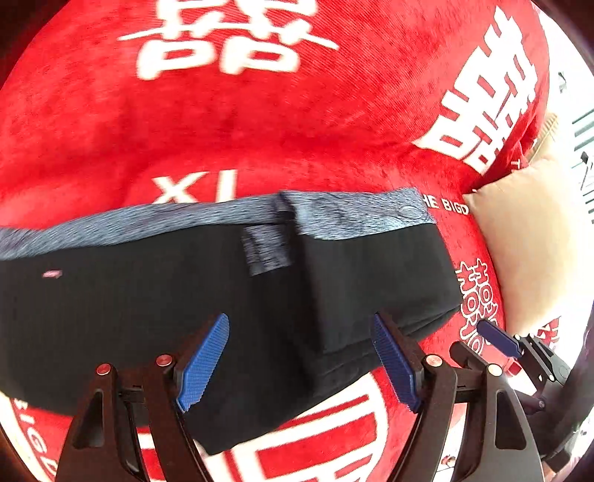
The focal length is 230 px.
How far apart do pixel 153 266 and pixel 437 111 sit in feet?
1.20

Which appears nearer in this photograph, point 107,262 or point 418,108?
point 107,262

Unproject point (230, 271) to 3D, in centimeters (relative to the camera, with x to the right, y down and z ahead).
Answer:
(-5.4, 1.5, 17.7)

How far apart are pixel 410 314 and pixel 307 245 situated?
0.379 feet

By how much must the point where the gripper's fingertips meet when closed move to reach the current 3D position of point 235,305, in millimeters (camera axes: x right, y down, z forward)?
(-49, 6, 39)

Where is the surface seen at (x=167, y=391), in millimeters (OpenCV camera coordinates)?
(-44, 46, 57)

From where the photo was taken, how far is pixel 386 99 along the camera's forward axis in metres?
0.20

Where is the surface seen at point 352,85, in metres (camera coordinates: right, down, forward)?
(0.053, -0.165, 0.178)

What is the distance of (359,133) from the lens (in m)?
0.25

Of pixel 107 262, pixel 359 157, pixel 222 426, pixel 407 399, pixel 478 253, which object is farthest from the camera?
pixel 478 253

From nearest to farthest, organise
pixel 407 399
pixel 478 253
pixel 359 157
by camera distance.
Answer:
pixel 407 399 → pixel 359 157 → pixel 478 253

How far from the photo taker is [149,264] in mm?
160

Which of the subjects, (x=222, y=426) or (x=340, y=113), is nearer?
(x=222, y=426)

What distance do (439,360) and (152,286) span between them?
0.632 feet

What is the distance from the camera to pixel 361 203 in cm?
22.4

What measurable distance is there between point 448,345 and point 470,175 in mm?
367

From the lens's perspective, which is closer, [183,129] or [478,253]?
[183,129]

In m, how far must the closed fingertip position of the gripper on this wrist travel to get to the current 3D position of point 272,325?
0.05

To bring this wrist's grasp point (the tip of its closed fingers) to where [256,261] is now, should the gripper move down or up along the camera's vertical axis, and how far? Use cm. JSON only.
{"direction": "up", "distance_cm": 2.7}

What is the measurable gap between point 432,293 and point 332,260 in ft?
0.38

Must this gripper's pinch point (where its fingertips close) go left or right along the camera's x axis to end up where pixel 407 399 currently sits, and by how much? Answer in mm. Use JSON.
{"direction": "right", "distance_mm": 40}

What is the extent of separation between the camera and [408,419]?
195 millimetres

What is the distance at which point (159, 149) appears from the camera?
0.649 ft

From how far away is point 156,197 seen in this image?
0.679ft

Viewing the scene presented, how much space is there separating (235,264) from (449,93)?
1.075 ft

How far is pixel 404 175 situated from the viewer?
33.6 centimetres

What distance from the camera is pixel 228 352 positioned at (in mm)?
155
